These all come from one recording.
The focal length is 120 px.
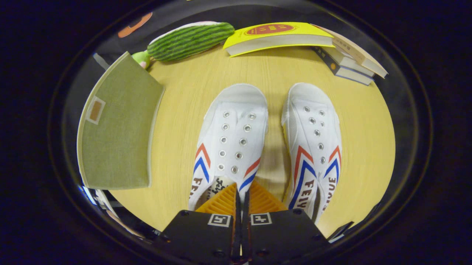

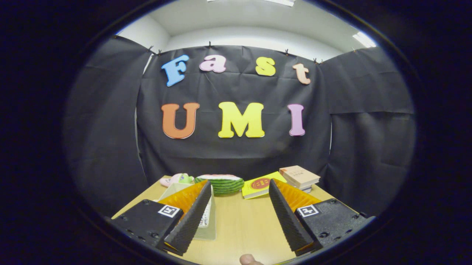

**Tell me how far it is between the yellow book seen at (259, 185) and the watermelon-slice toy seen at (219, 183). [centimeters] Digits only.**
23.9

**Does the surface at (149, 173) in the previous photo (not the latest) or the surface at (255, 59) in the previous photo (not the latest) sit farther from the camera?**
surface at (255, 59) in the previous photo (not the latest)

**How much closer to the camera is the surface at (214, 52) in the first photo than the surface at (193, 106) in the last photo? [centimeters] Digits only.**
60.4

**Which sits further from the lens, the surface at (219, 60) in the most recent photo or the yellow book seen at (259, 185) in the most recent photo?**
surface at (219, 60) in the most recent photo

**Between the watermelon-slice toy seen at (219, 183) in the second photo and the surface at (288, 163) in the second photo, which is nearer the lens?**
watermelon-slice toy seen at (219, 183) in the second photo

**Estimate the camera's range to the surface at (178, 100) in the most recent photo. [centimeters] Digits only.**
84.5

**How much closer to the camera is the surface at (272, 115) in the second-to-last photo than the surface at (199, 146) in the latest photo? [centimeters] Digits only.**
68.5

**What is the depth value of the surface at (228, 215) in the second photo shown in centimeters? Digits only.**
42.4

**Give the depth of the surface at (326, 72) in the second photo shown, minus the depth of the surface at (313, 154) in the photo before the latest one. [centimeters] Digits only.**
71.0

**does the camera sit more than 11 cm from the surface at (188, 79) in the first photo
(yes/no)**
Yes

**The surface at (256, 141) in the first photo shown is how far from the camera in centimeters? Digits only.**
13.5

